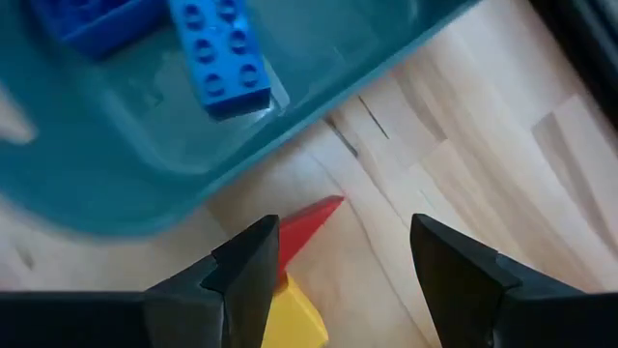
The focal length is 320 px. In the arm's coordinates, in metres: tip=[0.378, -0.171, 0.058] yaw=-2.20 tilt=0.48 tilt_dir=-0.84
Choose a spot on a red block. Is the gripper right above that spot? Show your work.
Red block: at (307, 224)
Where the gripper would land: (329, 225)
Error right in the image: about -0.010 m
Error up in the image: about 0.000 m
Image right, in the arm's axes = (cos(yaw), sin(yaw)) = (cos(-2.20), sin(-2.20)) = (-0.589, -0.808)
Image up, in the arm's axes = (-sin(yaw), cos(yaw)) = (0.808, -0.589)
Move = error right * image right + error up * image up = -0.010 * (-0.589, -0.808) + 0.000 * (0.808, -0.589) = (0.006, 0.008) m
New position = tip + move = (0.378, -0.171) + (0.006, 0.008) = (0.384, -0.163) m
Distance to move = sqrt(0.006^2 + 0.008^2) = 0.010 m
Lined up (within 0.02 m)? 0.010 < 0.02, so yes
